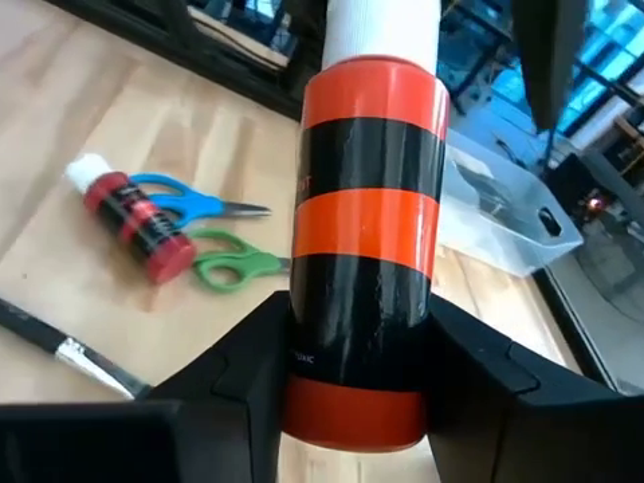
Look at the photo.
(1) Could you check which is nearer to the camera, point (356, 203) or point (240, 224)?
Solution: That's point (356, 203).
(2) Give the 3D distance separating point (356, 203) and point (90, 94). I need it in cm.
Solution: Estimated: 37.8 centimeters.
(3) What's the camera's distance to point (90, 94) (cm)?
Solution: It's roughly 37.6 centimeters from the lens.
(4) distance camera point (264, 218)
I need it in cm.
Solution: About 38.4 centimeters from the camera.
(5) What's the camera depth reading for point (538, 160) (cm)?
Solution: 412.0 centimeters.
